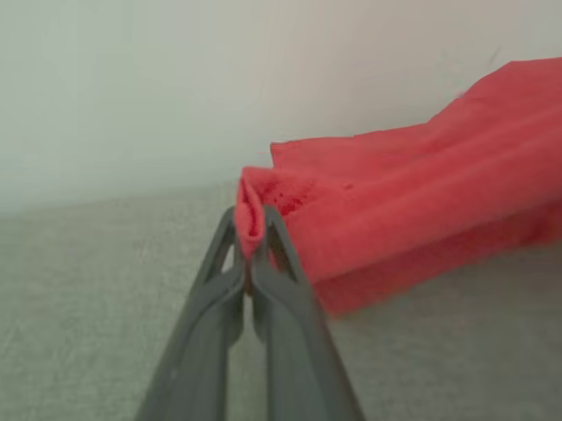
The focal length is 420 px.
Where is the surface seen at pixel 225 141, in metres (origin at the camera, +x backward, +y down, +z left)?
(-0.365, -0.061, 0.049)

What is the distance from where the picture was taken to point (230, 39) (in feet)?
1.049

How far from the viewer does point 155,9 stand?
0.297 metres

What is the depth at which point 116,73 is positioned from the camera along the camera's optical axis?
316 mm

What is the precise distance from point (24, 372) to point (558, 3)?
17.46 inches

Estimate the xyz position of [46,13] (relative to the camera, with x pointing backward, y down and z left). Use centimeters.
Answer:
(-28.3, -14.3, 17.0)

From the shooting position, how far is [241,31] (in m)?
0.318

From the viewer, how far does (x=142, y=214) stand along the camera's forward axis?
19.2cm

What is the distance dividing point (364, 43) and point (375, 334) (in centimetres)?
27.9

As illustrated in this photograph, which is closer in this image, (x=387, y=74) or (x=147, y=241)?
(x=147, y=241)

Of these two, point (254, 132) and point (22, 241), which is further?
point (254, 132)

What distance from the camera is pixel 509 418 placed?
104mm

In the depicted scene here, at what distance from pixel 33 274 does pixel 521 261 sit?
183 mm

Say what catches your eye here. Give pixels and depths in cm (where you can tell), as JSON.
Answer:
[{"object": "garment", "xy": [511, 153]}, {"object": "pale wall", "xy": [36, 7], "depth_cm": 28.0}]

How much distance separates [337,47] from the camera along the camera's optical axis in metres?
0.339

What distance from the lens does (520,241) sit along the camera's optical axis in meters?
0.166

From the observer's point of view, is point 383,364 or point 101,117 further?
point 101,117

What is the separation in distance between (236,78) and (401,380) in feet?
0.916
